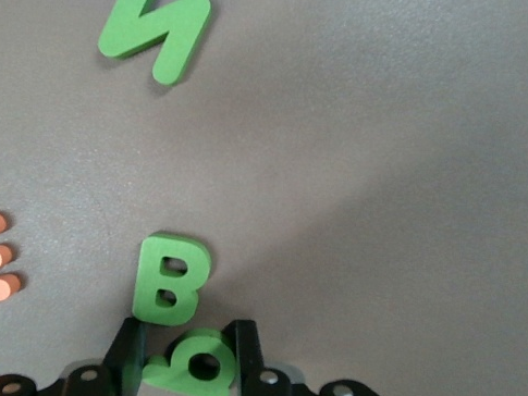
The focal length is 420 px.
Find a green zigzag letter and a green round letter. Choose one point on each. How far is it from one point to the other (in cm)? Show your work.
Green zigzag letter: at (155, 25), depth ~ 14.0 cm
Green round letter: at (199, 362), depth ~ 15.9 cm
Gap across the image ~ 12.0 cm
Depth gap = 15.9 - 14.0 = 1.9 cm
Straight-line distance = sqrt(gap across the image**2 + depth gap**2) = sqrt(12.0**2 + 1.9**2) = 12.1 cm
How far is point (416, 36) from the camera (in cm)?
14.4
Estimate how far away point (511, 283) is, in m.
0.152
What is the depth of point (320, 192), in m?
0.151
